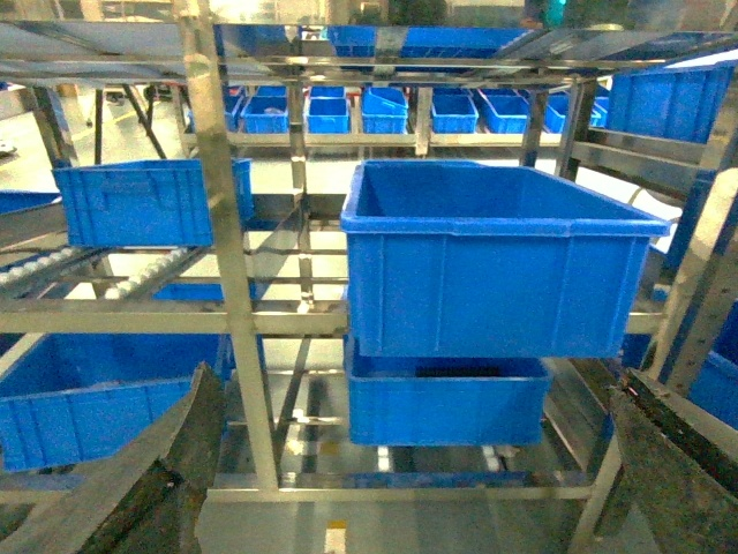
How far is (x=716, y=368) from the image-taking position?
2.928 feet

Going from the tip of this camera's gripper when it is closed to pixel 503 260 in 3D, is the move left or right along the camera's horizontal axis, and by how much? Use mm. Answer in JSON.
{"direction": "right", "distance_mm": 123}

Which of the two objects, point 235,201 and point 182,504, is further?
point 235,201

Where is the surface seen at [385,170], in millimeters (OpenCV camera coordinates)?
(8, -232, 931)

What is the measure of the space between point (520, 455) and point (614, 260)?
94.0 centimetres

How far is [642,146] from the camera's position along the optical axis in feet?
3.297

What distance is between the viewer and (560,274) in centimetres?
51.4

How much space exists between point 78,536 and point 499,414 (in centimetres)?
99.7

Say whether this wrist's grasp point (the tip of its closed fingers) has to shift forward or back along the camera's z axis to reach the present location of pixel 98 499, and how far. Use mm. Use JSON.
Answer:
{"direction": "back", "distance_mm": 30}

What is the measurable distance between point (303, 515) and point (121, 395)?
526 millimetres

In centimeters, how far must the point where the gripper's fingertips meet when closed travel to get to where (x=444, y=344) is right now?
45.7

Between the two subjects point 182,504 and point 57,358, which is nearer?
point 182,504

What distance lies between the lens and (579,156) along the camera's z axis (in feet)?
3.937

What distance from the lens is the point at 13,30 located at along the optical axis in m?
0.573

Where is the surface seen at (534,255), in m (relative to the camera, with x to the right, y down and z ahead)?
(0.165, -0.033, 0.504)

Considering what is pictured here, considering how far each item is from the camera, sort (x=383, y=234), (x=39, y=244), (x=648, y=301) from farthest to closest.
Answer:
(x=39, y=244)
(x=648, y=301)
(x=383, y=234)

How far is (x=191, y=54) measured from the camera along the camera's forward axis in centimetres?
52.5

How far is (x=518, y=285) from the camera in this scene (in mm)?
520

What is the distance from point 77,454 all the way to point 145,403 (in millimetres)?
168

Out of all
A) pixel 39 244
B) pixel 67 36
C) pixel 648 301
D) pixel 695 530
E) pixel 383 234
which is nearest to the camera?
pixel 695 530

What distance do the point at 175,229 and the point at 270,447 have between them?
0.497m

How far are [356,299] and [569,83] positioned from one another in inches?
31.60

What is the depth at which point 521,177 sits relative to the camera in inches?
36.71

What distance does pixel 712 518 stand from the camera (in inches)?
2.71

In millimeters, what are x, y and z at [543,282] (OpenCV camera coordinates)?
(180, -5, 518)

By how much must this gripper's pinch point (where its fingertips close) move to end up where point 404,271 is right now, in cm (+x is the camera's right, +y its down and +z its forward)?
(1.6, -3.9, 40.9)

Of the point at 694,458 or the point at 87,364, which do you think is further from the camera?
the point at 87,364
